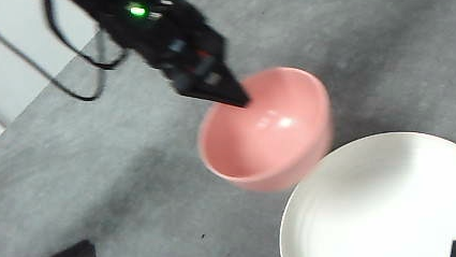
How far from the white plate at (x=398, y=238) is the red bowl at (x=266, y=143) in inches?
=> 6.2
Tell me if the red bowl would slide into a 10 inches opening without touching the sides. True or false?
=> True.
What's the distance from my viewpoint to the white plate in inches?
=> 17.2
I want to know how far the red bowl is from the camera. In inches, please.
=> 19.6
